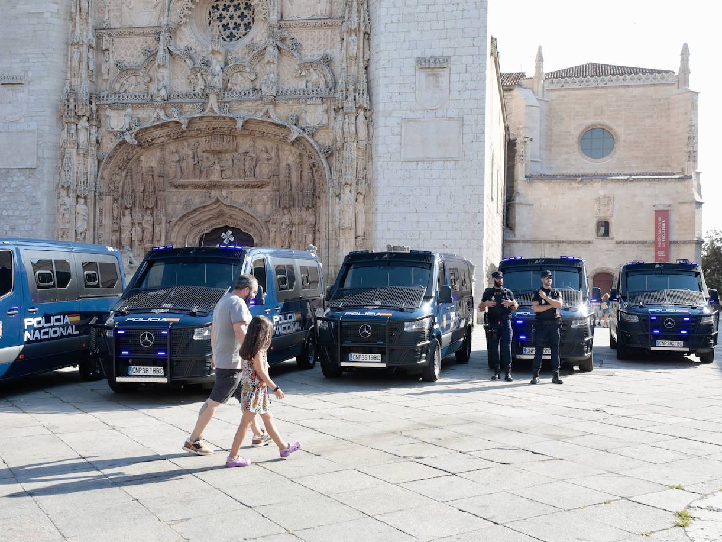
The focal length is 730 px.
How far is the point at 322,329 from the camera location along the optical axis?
1126 centimetres

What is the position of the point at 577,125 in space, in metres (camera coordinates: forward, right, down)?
(41.05, 12.29, -8.24)

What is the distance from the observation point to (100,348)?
378 inches

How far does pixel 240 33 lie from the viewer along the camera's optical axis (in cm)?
2660

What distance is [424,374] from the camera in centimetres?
1120

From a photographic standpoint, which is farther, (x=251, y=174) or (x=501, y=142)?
(x=501, y=142)

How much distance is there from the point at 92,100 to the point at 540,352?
810 inches

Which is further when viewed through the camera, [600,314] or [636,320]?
[600,314]

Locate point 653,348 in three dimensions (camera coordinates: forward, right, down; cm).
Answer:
(1378, 559, 148)

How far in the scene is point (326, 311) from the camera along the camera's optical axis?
11564 millimetres

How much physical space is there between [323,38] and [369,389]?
18113mm

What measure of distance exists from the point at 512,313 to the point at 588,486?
739 cm

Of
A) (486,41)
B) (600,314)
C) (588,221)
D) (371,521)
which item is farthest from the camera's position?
(588,221)

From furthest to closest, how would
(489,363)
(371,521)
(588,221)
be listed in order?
(588,221) → (489,363) → (371,521)

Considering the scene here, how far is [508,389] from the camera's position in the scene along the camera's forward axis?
413 inches

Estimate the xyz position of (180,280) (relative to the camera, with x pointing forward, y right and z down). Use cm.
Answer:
(1056, -262, 14)

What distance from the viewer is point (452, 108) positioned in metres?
23.9

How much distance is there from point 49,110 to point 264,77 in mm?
7698

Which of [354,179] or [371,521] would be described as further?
[354,179]

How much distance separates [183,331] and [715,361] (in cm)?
1109

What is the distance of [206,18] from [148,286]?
1907 centimetres

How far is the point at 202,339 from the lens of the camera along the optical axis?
30.5 feet

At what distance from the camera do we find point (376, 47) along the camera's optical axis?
2459 centimetres
